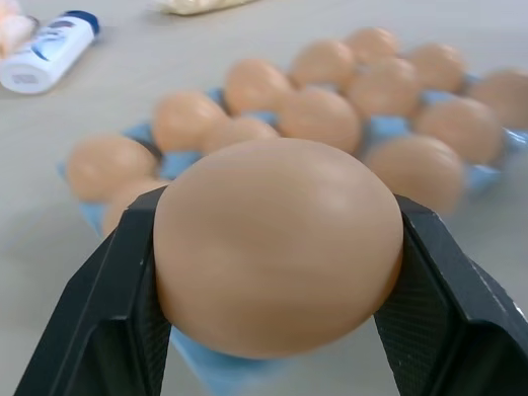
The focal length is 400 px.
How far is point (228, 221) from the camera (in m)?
0.07
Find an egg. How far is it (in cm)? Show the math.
Position in the image: (278, 233)
Opposite edges: (155, 258), (401, 238)
Size in pixels = √((401 − 155)² + (258 − 238)²) = 247 px
Physical size ≈ 4.4 cm
Distance from the camera = focal length × physical size ÷ size in pixels = 400 × 4.4 ÷ 247 = 7.1 cm
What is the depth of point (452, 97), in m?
0.19
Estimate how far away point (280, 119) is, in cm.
19.8
